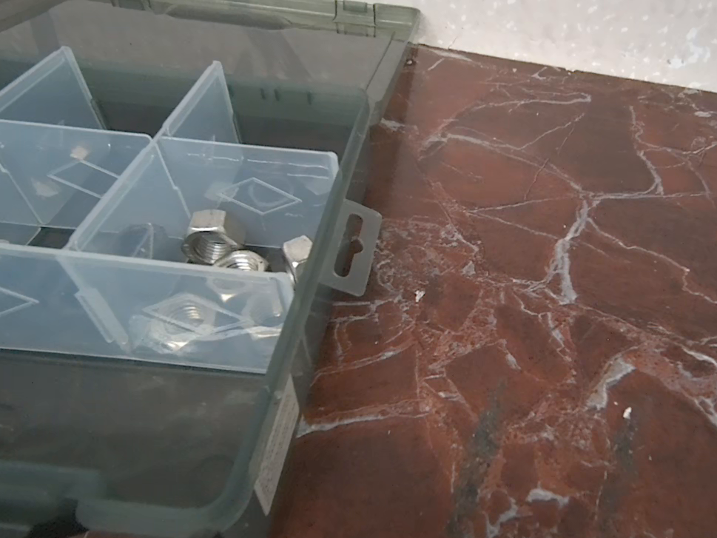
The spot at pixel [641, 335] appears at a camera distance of 20.7 cm.
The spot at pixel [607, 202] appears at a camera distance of 26.6 cm.
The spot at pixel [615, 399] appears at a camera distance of 18.9 cm.
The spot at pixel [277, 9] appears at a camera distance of 43.6 cm.
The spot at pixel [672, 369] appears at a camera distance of 19.5 cm.
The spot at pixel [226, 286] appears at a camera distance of 17.3 cm.
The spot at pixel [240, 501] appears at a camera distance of 13.5 cm.
